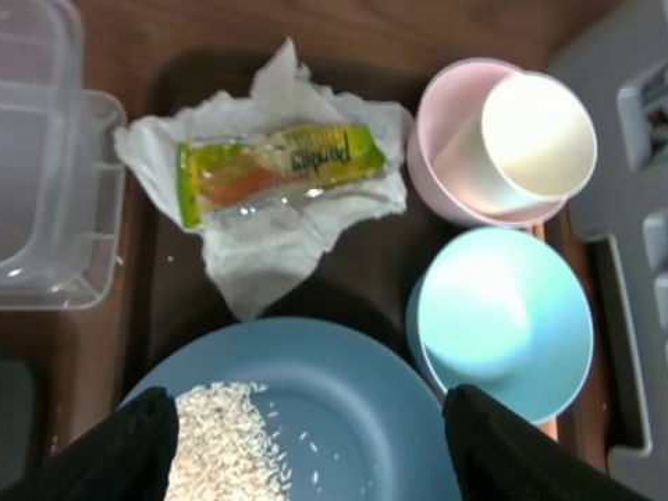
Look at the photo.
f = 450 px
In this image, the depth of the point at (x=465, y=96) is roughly 322 millimeters.
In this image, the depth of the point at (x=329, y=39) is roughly 346 millimeters.
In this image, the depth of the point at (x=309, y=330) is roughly 250 millimeters.
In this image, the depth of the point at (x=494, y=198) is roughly 272 millimeters.
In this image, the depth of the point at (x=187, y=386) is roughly 253 millimeters.
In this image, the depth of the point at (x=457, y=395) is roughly 94 millimeters.
